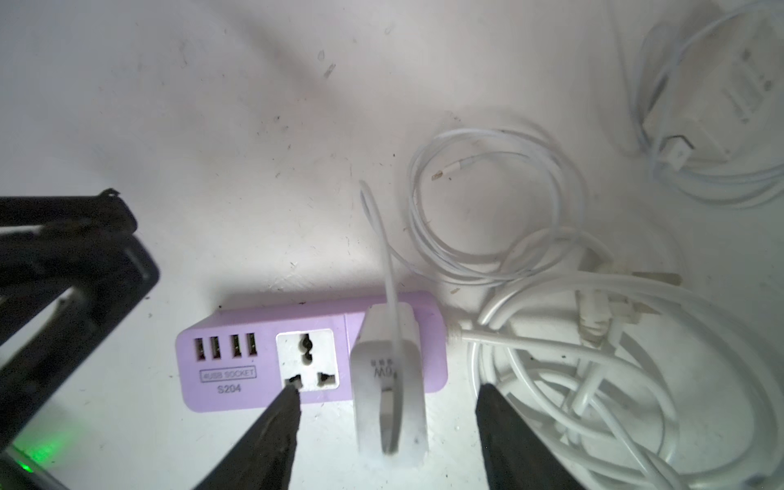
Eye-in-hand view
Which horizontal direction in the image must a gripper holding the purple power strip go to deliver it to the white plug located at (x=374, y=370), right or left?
right
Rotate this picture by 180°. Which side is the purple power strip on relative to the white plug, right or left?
right
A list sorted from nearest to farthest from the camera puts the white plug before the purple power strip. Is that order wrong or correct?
correct
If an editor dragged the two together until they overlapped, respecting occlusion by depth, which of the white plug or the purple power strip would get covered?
the purple power strip
